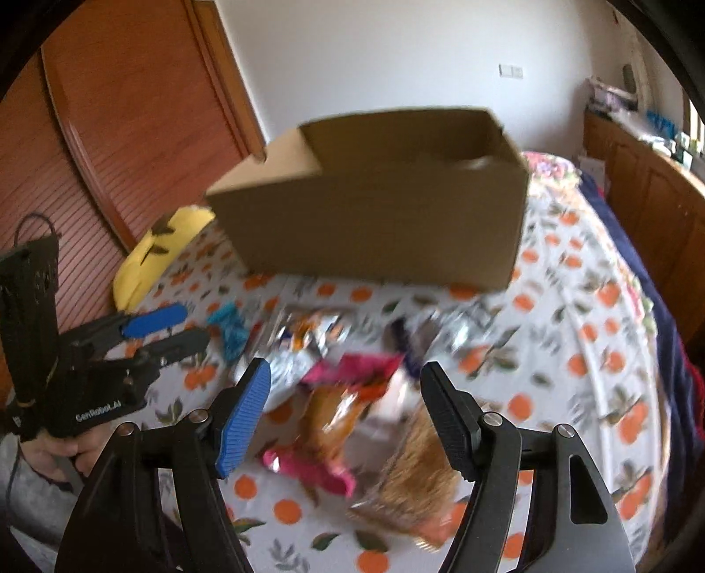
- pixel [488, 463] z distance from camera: 0.052 m
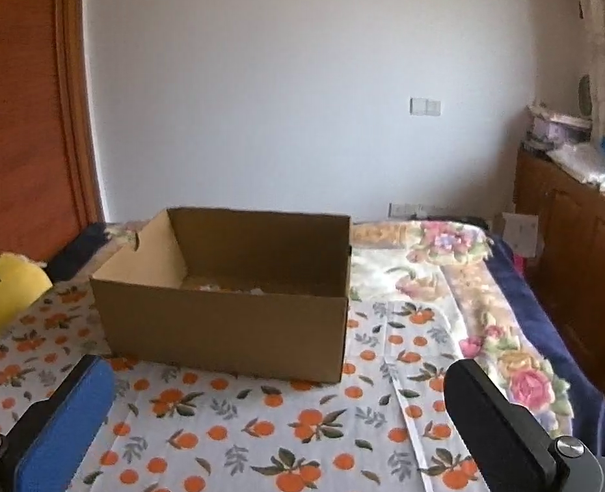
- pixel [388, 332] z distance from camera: 0.540 m
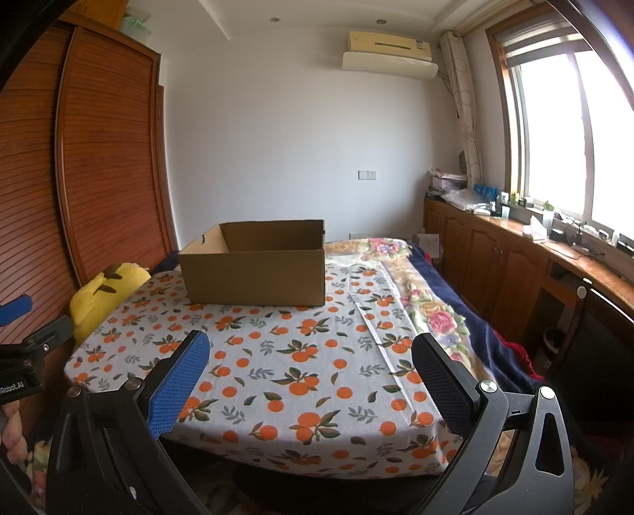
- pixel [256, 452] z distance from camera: 0.231 m
